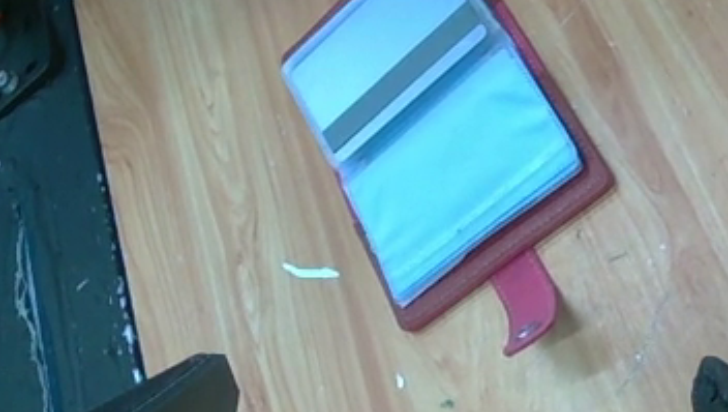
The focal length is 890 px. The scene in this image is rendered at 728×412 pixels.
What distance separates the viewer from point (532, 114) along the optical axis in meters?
0.34

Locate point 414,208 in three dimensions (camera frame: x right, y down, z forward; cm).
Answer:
(2.2, 0.1, 36.2)

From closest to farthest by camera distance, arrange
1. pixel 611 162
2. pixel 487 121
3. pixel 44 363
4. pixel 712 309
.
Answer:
pixel 712 309
pixel 611 162
pixel 487 121
pixel 44 363

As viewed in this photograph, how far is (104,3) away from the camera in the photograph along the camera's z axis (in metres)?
0.55

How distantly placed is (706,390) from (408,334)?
0.23 meters

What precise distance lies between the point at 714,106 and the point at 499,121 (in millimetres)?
83

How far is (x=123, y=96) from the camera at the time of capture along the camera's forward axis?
0.52m

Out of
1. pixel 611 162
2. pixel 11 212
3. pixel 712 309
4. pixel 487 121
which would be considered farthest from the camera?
pixel 11 212

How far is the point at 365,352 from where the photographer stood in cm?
37.3

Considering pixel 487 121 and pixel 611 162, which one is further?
pixel 487 121

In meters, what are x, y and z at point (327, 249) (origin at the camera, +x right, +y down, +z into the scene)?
(-0.014, 0.020, 0.401)

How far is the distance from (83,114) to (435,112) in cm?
25.3

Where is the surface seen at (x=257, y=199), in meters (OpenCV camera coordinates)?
(-0.048, -0.002, 0.436)

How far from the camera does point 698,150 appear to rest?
306 mm

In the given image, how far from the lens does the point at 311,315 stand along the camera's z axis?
39.7 centimetres

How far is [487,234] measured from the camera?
339 mm

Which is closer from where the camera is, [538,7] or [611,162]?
[611,162]

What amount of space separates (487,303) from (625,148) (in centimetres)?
8.0

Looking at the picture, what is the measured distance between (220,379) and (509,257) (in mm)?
206

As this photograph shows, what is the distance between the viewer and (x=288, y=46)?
17.69 inches

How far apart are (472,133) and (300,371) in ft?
0.42

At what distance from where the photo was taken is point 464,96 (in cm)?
36.1
